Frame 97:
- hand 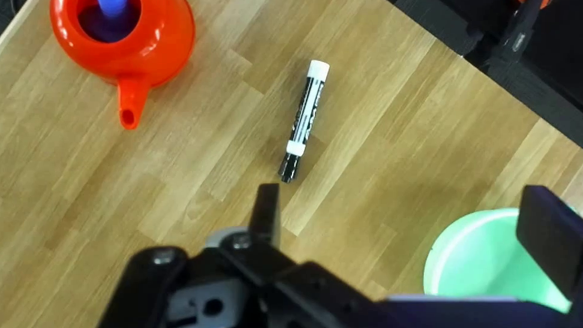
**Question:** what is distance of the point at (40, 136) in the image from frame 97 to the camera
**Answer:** About 0.440 m.

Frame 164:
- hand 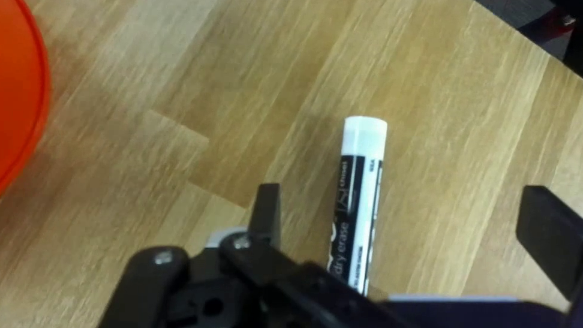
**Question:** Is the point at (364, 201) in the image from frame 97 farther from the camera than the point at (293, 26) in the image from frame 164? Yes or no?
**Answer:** Yes.

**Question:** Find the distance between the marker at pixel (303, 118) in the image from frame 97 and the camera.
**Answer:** About 0.420 m.

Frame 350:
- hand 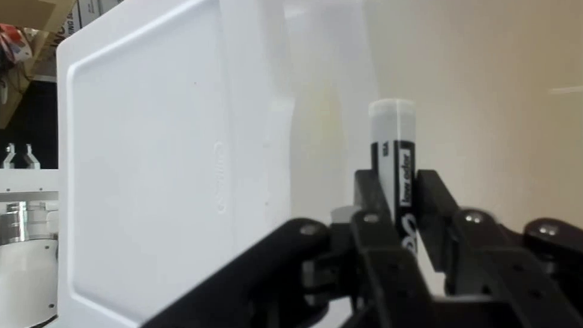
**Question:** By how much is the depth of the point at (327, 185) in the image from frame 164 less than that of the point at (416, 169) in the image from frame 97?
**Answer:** 0.250 m.

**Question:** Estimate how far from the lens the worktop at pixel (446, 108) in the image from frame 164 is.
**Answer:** About 0.210 m.

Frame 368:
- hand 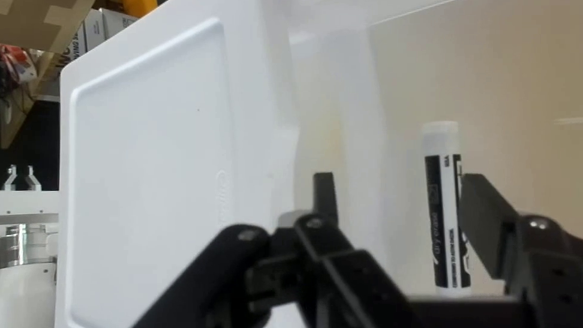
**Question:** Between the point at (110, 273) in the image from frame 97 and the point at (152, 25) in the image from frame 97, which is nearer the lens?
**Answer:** The point at (152, 25) in the image from frame 97.

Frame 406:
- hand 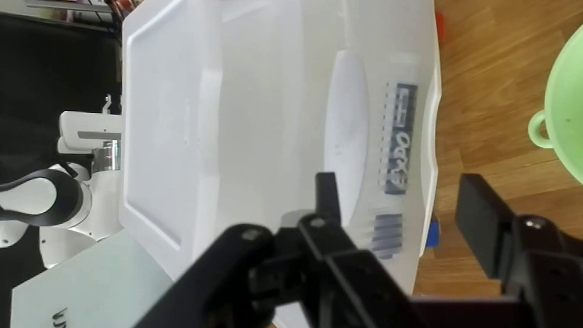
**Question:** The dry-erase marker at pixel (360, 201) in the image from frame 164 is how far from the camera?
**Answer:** About 0.175 m.

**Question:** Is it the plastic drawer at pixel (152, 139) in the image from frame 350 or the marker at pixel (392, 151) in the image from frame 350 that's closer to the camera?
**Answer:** The marker.

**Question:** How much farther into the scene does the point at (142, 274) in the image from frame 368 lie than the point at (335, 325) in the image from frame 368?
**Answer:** About 0.231 m.

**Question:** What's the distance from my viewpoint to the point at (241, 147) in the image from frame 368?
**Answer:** About 0.237 m.

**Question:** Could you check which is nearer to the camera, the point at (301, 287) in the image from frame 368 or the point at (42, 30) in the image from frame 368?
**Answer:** The point at (301, 287) in the image from frame 368.

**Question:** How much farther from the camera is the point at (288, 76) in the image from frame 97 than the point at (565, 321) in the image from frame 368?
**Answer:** 0.360 m.

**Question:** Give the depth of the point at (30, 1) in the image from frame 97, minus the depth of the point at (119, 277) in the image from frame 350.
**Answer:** 0.059 m.

